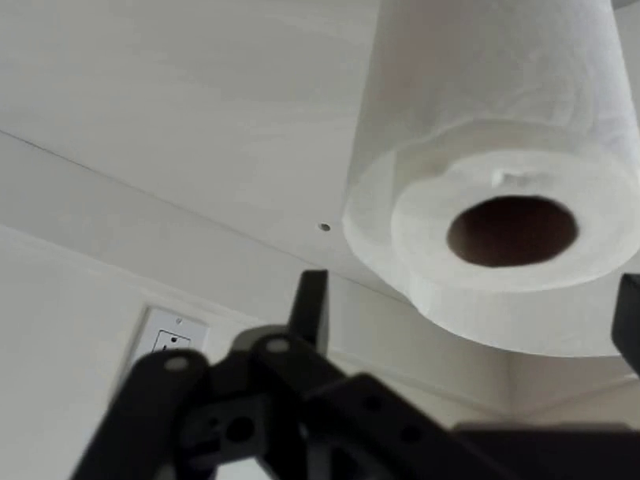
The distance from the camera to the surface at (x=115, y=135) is 60.0 centimeters.
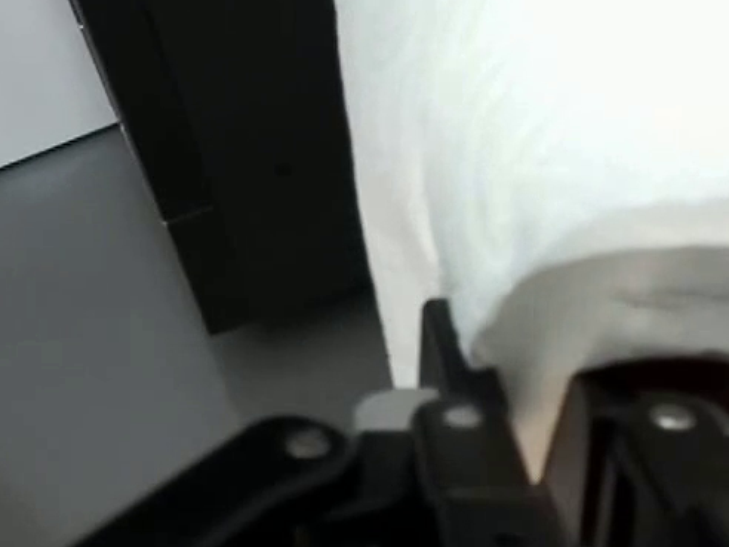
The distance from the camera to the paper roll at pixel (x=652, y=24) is 15.0 centimeters.
